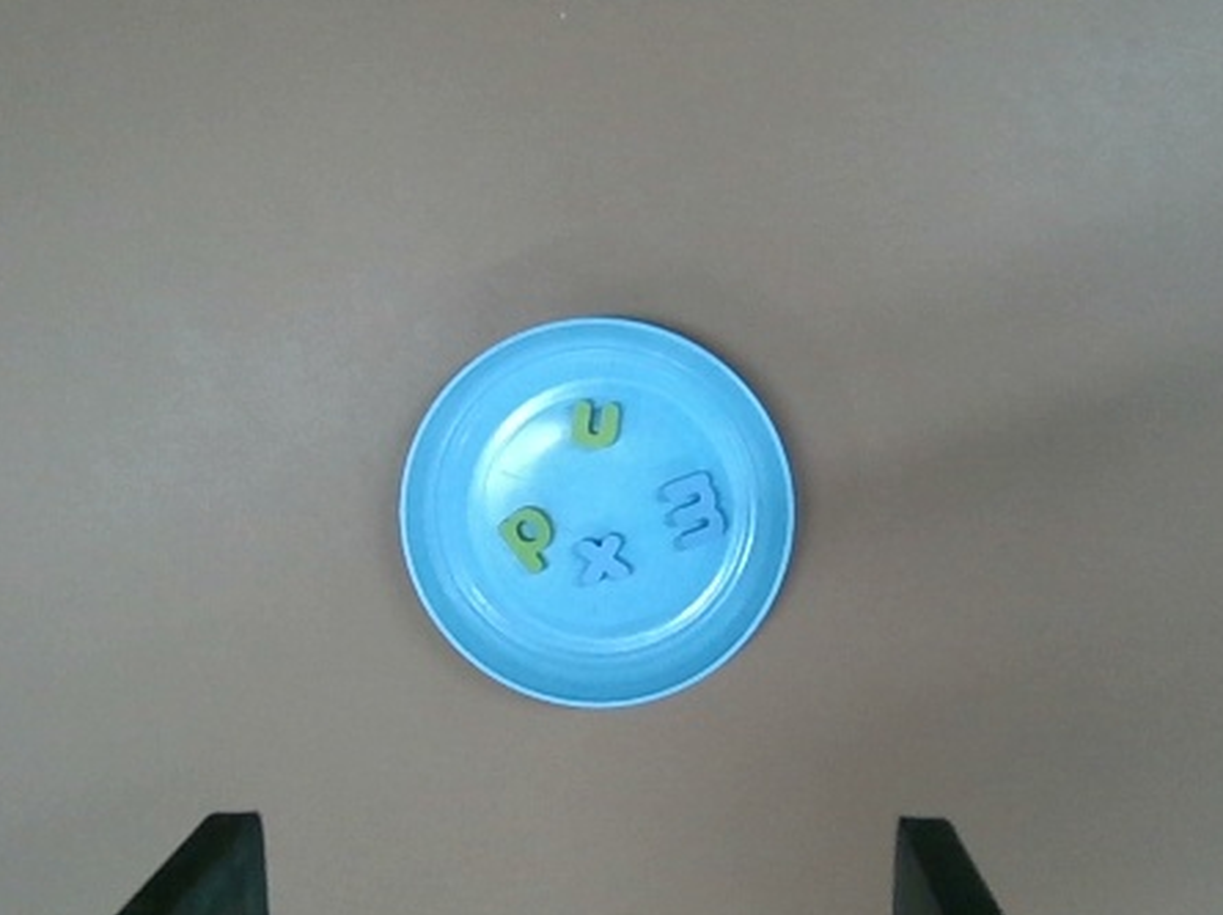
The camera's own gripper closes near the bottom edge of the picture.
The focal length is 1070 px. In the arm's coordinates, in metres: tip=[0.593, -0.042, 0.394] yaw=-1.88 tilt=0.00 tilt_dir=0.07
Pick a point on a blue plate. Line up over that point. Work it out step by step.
Blue plate: at (597, 504)
Where the gripper would land: (629, 530)
Gap right in the picture ≈ -0.016 m
Gap up in the picture ≈ 0.015 m
Picture right, in the arm's axes = (cos(yaw), sin(yaw)) = (cos(-1.88), sin(-1.88)) = (-0.304, -0.953)
Picture up, in the arm's axes = (-sin(yaw), cos(yaw)) = (0.953, -0.304)
Move = gap right × picture right + gap up × picture up = -0.016 × (-0.304, -0.953) + 0.015 × (0.953, -0.304) = (0.019, 0.011) m
New position = tip + move = (0.593, -0.042) + (0.019, 0.011) = (0.612, -0.031) m
Distance to move = √(0.019² + 0.011²) = 0.022 m
Already lined up (within 0.02 m)? 0.022 ≥ 0.02, so no
